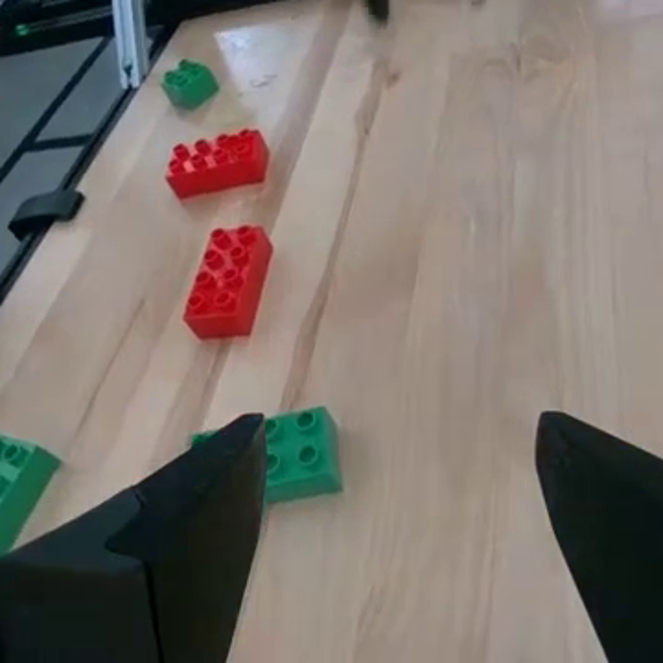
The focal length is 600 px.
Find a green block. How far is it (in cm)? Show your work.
Position in the image: (293, 452)
Endpoints: (294, 410), (305, 496)
Span in the image = √((305 − 294)² + (496 − 410)²) = 87 px
Physical span ≈ 3.6 cm
Distance from the camera = focal length × physical span / span in the image = 600 × 3.6 / 87 = 24.8 cm
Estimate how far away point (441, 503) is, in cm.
23.5
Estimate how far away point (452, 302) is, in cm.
29.1
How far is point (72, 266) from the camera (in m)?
0.395
